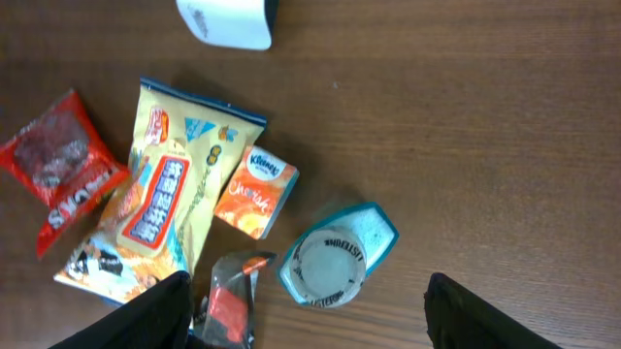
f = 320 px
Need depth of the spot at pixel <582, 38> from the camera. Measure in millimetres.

~292 mm.

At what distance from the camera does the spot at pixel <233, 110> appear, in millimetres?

~320 mm.

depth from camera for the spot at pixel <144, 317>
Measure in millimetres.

~69 mm.

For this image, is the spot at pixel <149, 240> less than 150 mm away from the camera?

No.

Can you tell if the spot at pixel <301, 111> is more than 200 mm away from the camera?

Yes.

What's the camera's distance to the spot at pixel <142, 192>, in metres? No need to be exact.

~0.30 m.

